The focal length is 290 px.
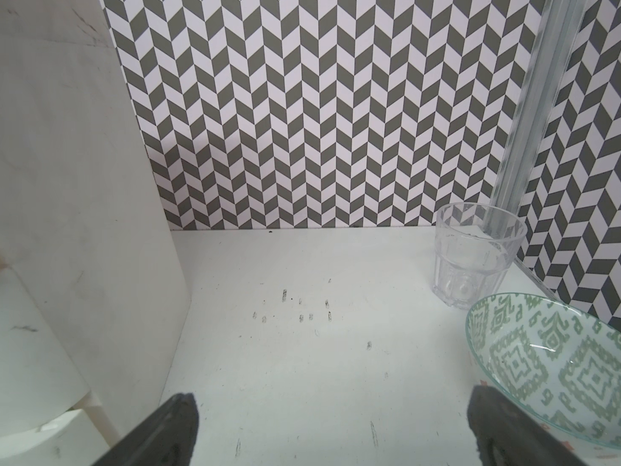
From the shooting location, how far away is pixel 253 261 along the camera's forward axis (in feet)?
1.309

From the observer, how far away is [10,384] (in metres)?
0.119

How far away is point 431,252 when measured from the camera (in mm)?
425

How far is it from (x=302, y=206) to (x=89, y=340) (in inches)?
14.37

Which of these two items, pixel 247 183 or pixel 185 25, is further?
pixel 247 183

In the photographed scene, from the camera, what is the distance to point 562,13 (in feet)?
1.177

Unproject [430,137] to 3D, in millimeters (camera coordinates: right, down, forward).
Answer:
(185, -137, 441)

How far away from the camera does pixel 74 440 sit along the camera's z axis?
0.140 m

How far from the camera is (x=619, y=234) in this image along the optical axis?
308mm

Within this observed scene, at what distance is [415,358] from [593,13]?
41.9 cm

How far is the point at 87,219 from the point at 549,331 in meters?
0.341

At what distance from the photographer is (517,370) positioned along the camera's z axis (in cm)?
23.5

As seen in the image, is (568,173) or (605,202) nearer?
(605,202)

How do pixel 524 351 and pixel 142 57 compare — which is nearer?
pixel 524 351

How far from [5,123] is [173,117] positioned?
1.116ft

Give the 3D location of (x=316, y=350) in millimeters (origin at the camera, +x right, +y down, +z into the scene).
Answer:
(5, 105, 270)

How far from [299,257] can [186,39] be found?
0.314m

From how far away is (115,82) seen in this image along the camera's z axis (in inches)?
7.87

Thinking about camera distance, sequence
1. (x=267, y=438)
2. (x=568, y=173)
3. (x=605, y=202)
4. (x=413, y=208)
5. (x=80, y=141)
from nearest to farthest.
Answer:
1. (x=80, y=141)
2. (x=267, y=438)
3. (x=605, y=202)
4. (x=568, y=173)
5. (x=413, y=208)

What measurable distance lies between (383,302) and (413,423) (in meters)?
0.129

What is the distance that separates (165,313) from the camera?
24.8 cm

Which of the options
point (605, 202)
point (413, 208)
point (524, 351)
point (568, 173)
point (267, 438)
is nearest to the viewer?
point (267, 438)

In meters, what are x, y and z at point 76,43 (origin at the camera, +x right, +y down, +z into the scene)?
(-0.134, -0.101, 0.160)
